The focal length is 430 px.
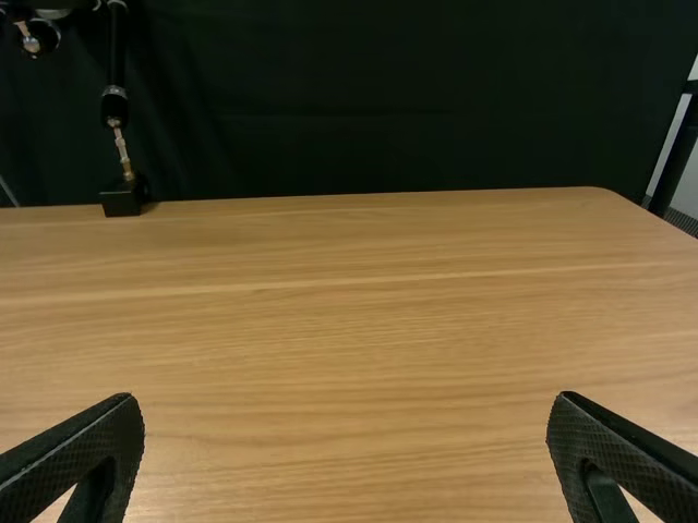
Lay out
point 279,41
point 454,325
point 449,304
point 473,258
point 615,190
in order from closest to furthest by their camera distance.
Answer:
point 454,325, point 449,304, point 473,258, point 279,41, point 615,190

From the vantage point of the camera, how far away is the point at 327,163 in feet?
2.289

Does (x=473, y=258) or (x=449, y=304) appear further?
(x=473, y=258)

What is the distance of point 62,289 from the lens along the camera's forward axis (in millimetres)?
413

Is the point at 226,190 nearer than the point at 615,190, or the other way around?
the point at 226,190

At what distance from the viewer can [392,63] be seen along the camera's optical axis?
0.631 meters

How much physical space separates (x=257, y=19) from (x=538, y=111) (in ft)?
1.505

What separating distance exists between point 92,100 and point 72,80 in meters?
0.035

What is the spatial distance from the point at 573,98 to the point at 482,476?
65.7cm

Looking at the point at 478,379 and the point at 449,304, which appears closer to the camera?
the point at 478,379

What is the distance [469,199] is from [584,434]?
21.94 inches

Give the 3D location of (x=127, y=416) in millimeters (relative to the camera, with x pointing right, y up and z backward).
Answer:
(-46, -33, -90)

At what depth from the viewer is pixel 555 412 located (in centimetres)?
9.1

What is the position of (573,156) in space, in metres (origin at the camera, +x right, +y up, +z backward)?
(0.403, 0.187, -0.732)

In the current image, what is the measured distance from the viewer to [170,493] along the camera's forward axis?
236 millimetres

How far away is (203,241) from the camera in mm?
498

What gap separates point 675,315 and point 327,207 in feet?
1.312

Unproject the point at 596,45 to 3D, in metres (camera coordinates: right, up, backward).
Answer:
(0.390, 0.337, -0.644)

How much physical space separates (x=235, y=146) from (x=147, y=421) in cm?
48.9

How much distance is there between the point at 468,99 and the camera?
0.667 metres

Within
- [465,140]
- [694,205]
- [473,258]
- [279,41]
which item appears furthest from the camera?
[694,205]

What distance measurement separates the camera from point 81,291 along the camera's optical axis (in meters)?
0.409

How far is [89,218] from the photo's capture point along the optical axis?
557mm
